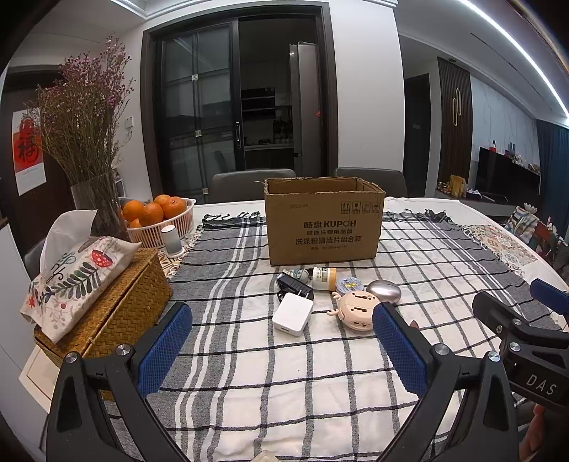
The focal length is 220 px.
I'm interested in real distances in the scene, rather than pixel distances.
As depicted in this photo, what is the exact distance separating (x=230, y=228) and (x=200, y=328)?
36.3 centimetres

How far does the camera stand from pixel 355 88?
1.277 metres

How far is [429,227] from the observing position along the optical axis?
1.911ft

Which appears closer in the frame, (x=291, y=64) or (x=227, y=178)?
(x=227, y=178)

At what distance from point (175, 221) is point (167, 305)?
0.876 ft

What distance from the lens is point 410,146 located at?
2.760 m

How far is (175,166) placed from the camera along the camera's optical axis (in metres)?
1.639

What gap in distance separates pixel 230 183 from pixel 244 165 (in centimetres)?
87.4

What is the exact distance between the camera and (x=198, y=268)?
448mm

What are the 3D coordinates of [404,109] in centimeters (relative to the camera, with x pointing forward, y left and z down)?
(132.9, -99.0, -107.3)

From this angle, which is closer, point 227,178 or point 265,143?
point 227,178

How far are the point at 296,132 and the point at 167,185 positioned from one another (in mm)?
1223

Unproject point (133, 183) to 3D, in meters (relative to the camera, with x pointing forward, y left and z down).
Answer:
(1.561, 1.313, -0.514)

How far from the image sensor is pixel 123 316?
0.740ft

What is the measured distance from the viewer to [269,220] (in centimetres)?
39.4

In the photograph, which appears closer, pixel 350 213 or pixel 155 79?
pixel 350 213

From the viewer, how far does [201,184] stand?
5.684 feet
